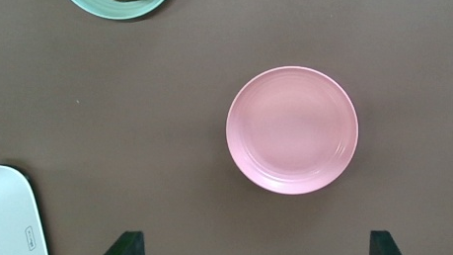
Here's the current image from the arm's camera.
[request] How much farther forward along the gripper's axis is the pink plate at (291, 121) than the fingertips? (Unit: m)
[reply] Approx. 0.430 m.
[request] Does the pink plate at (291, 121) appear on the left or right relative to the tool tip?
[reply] The answer is right.
